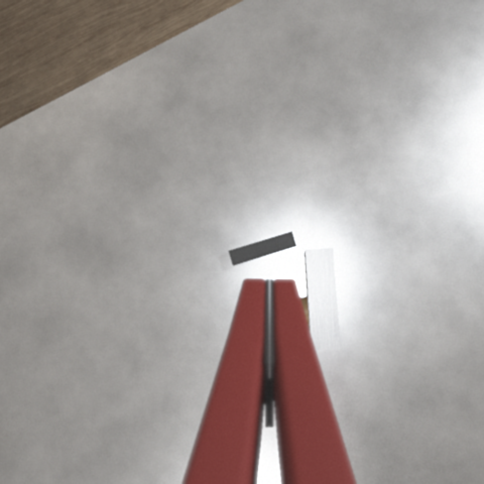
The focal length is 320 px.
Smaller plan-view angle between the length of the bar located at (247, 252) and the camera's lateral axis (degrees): 16°
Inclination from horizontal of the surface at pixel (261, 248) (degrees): 0°
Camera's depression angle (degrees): 79°
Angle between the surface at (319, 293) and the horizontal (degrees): 0°
